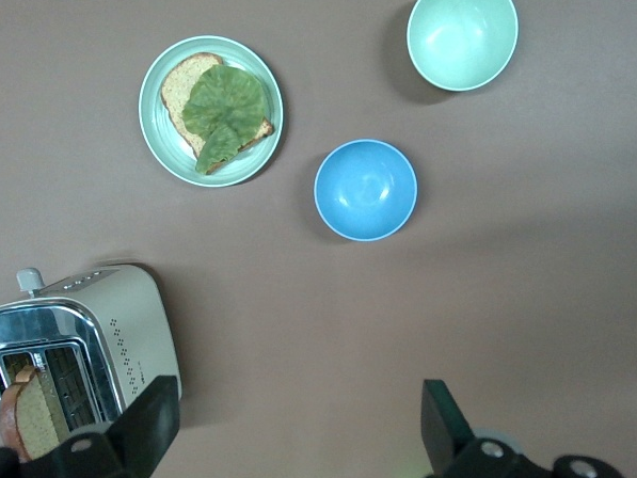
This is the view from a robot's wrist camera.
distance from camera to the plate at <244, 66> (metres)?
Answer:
approximately 0.564 m
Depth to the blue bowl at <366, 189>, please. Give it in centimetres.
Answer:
approximately 58.7 cm
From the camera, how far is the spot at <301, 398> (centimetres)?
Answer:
approximately 66.6 cm
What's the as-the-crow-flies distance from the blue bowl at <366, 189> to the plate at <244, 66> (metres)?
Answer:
approximately 0.235 m
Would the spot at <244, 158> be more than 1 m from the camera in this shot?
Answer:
nope
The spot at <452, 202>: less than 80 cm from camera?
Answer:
yep
